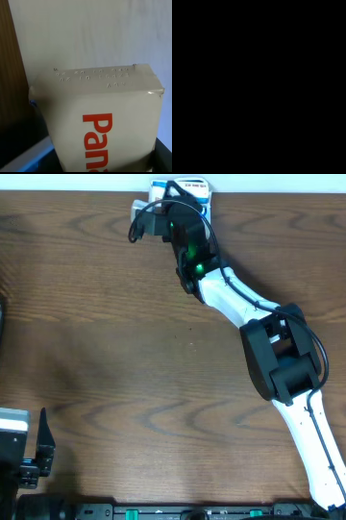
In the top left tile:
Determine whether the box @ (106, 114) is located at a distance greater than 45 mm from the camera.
Yes.
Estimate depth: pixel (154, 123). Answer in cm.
6.4 cm.
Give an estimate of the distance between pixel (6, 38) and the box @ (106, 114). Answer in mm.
170 mm.
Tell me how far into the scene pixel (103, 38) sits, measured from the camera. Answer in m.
0.170 m.
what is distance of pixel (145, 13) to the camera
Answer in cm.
15.6 cm.
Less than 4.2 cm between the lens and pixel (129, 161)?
No.
